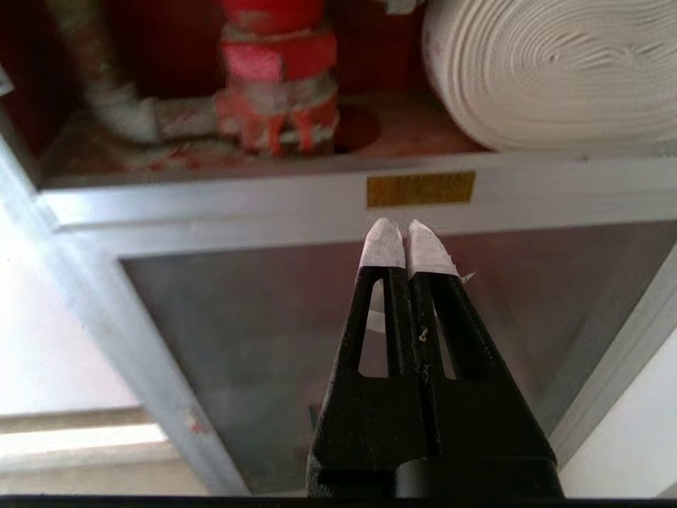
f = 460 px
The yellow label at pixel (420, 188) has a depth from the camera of 38 cm.
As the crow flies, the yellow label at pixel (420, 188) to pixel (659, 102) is 22 cm.
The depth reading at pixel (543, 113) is 37 cm.
